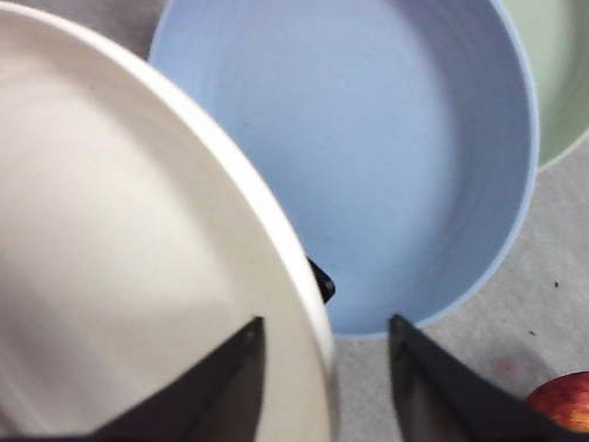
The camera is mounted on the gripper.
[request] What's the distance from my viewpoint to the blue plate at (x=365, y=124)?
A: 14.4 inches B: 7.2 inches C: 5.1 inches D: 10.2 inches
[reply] D: 10.2 inches
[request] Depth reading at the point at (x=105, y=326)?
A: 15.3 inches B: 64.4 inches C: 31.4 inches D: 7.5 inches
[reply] D: 7.5 inches
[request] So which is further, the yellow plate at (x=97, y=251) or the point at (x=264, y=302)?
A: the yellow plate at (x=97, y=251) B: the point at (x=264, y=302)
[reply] A: the yellow plate at (x=97, y=251)
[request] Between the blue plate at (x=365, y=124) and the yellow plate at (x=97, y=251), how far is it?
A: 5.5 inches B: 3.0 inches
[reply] A: 5.5 inches
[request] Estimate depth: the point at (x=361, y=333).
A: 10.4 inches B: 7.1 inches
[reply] A: 10.4 inches
